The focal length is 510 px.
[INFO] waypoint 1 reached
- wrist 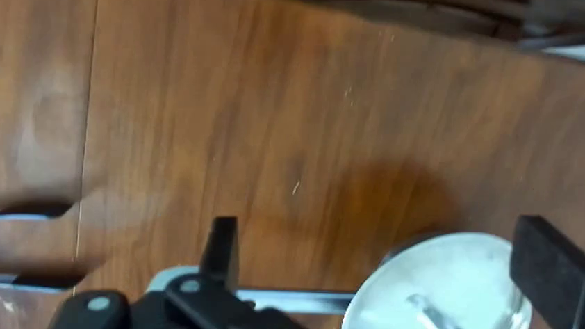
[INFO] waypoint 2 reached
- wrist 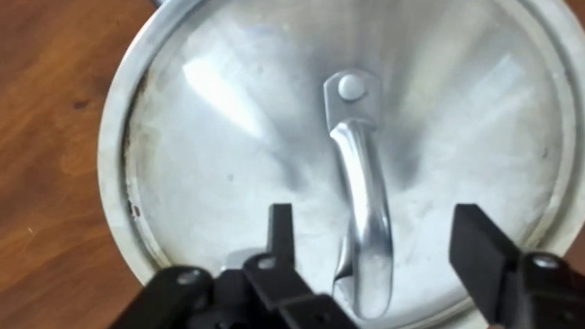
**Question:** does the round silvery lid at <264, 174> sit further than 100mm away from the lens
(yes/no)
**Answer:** Yes.

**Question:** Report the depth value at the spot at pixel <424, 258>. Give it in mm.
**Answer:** Relative to the camera, the spot at pixel <424, 258> sits at a depth of 188mm.

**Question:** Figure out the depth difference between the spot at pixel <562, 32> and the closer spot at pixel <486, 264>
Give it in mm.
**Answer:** The depth gap between the spot at pixel <486, 264> and the farther spot at pixel <562, 32> is 29mm.

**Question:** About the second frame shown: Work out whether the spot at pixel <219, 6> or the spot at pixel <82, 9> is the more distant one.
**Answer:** Ranking the spot at pixel <219, 6> and the spot at pixel <82, 9> by depth, the farther comes out as the spot at pixel <82, 9>.

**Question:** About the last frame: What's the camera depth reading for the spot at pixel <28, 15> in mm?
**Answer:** The z-distance from the camera to the spot at pixel <28, 15> is 275mm.

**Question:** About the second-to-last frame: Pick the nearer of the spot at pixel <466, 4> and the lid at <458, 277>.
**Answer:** Comparing how far the spot at pixel <466, 4> and the lid at <458, 277> are from the camera, the nearer is the lid at <458, 277>.

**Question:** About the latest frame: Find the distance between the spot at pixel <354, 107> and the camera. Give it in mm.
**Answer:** The z-distance from the camera to the spot at pixel <354, 107> is 169mm.

